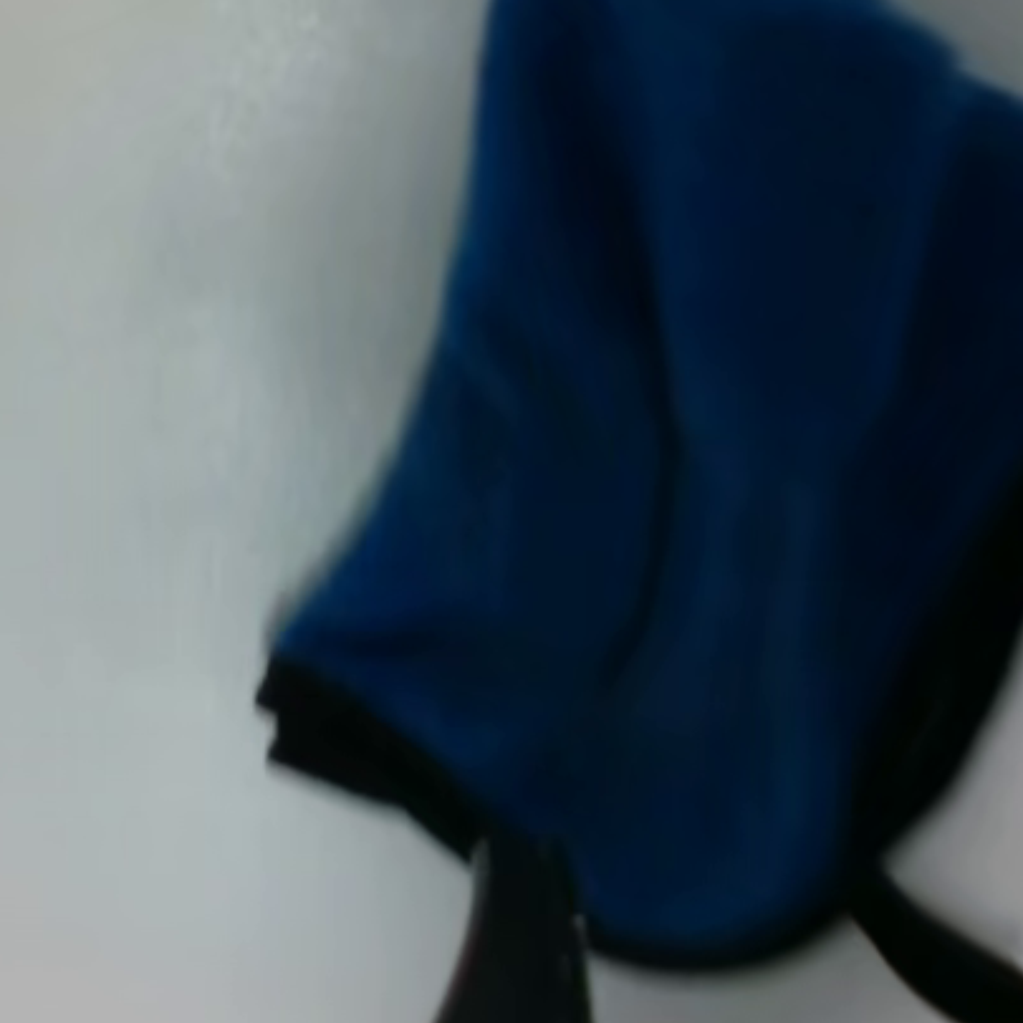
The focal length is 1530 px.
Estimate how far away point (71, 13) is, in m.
0.176
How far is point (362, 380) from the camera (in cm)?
19.2
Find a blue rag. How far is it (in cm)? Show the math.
Location: (807, 327)
Opposite edges: (626, 959), (921, 30)
Size in the image = √((921 − 626)² + (959 − 30)²) = 975 px
Physical size ≈ 13.4 cm
Depth = focal length × physical size ÷ size in the image = 1530 × 13.4 ÷ 975 = 21.0 cm
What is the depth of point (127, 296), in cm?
18.6
